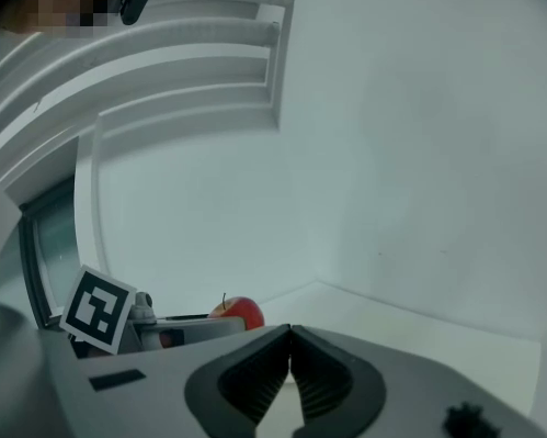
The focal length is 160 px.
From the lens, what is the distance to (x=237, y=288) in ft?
2.267

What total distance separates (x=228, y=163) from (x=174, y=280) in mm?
581

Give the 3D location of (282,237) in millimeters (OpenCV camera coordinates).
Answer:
(41, 88, 784)

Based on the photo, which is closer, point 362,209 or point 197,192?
point 362,209

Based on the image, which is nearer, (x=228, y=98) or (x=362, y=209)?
(x=362, y=209)

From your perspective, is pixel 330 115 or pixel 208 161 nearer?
pixel 330 115

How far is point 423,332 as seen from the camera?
8.82 inches

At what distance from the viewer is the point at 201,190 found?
73.1 centimetres

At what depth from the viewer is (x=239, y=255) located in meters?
0.721

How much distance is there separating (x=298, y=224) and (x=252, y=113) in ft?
2.187

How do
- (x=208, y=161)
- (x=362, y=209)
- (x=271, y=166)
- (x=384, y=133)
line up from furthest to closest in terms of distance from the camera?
1. (x=271, y=166)
2. (x=208, y=161)
3. (x=362, y=209)
4. (x=384, y=133)

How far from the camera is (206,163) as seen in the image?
759mm

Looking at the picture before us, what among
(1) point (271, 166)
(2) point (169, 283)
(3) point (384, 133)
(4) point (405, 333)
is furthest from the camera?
(1) point (271, 166)

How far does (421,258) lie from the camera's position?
0.934 feet

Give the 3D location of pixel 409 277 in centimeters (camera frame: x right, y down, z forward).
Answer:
(33.8, 13.7, 31.6)

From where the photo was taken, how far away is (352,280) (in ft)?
1.721

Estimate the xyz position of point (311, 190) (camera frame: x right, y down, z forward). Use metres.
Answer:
(0.159, -0.122, 0.682)

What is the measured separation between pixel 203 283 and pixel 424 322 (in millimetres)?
780

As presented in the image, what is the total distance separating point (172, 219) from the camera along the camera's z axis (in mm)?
678

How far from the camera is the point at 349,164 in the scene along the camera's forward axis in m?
0.462

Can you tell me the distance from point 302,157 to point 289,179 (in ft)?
0.533

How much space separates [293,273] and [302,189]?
15.92 inches

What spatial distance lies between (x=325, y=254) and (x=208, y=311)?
568 mm
